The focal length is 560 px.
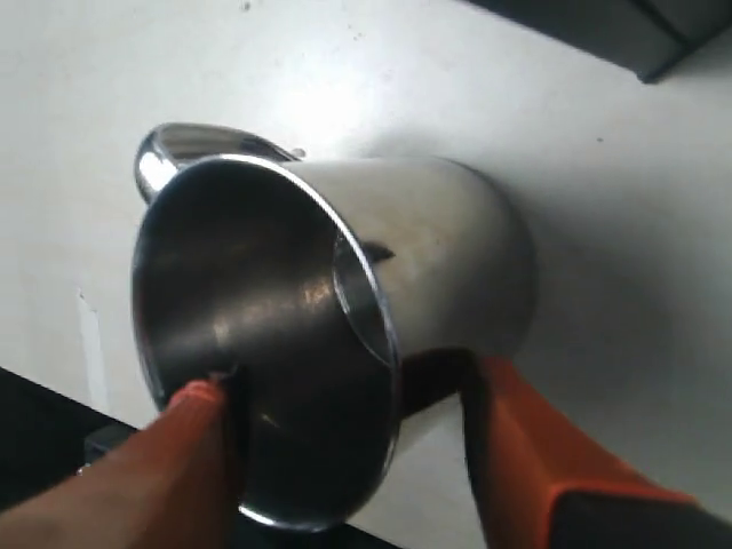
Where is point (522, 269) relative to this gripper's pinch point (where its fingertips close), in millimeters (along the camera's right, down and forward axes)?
(42, -28, 28)

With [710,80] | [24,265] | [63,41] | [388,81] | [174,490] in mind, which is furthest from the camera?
[24,265]

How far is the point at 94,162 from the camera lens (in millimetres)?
292

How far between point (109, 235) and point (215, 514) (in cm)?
23.5

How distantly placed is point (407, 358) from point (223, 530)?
0.044m

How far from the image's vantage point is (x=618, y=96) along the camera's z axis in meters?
0.147

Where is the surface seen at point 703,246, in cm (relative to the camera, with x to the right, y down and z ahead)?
(8.4, -0.2, 14.1)

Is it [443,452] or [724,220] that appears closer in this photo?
[724,220]

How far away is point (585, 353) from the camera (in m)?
0.162

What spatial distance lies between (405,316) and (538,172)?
83mm

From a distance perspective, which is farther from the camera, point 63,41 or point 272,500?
point 63,41

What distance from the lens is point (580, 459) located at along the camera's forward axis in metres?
0.080

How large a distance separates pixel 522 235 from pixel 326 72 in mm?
92

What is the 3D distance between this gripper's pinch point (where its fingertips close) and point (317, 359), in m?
0.056

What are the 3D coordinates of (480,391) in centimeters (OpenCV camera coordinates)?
(2.2, 2.6, 10.7)

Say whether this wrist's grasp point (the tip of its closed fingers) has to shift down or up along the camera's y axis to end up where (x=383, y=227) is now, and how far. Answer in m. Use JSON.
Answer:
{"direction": "up", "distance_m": 0.037}

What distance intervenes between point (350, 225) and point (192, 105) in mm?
168

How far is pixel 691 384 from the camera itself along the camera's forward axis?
0.484 feet

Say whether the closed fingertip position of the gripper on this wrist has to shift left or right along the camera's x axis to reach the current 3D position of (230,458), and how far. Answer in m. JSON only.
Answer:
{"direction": "left", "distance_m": 0.023}

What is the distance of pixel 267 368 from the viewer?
0.162 metres

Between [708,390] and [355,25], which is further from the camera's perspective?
[355,25]

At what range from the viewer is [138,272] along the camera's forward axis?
0.139 metres

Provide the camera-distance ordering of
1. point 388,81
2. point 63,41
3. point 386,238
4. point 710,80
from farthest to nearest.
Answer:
point 63,41, point 388,81, point 710,80, point 386,238

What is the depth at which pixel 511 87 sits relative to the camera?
16.2 centimetres

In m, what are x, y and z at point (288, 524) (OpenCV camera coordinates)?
(-0.015, 0.054, 0.114)

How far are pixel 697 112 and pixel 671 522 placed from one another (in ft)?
0.351

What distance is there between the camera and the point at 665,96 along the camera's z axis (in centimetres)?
14.0
